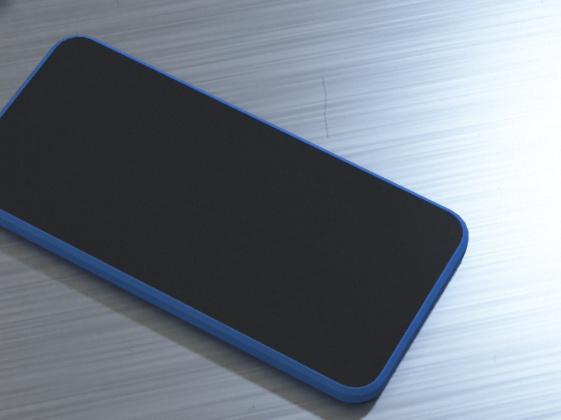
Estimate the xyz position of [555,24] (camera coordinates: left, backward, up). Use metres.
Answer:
(-0.093, -0.673, 0.063)

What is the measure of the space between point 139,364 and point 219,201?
0.059 m

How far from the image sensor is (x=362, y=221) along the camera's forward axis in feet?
2.033

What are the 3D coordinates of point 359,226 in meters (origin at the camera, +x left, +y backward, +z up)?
(-0.025, -0.619, -0.005)

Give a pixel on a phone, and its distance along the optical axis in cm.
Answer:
(223, 218), 61.9 cm

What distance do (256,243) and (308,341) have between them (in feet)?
0.124

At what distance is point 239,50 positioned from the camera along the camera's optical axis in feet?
2.179

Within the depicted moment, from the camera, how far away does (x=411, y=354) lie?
0.605m

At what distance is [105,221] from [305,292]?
67 mm

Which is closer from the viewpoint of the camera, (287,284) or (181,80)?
(287,284)

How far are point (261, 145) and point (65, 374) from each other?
0.098 m

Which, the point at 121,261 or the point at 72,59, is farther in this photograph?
the point at 72,59

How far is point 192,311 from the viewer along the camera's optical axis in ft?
1.976

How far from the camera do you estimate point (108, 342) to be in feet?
1.983

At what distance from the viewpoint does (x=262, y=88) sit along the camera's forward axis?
2.152ft

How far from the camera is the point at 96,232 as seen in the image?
0.616 meters

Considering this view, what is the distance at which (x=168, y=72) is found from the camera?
2.161 feet
